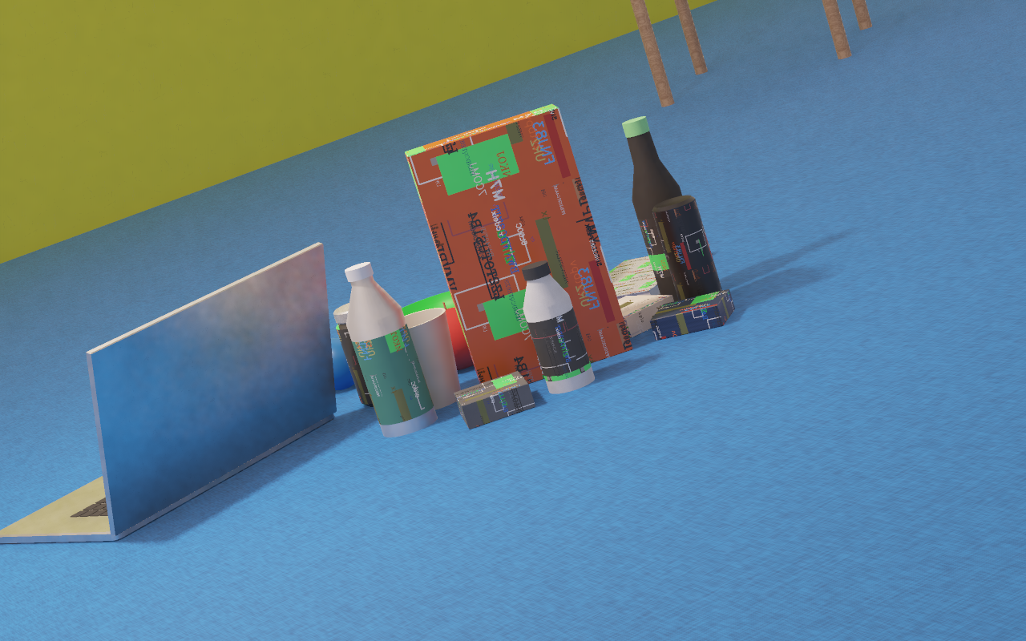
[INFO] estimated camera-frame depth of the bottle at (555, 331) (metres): 2.3
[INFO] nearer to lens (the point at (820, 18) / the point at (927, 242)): point at (927, 242)
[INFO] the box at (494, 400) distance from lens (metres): 2.3
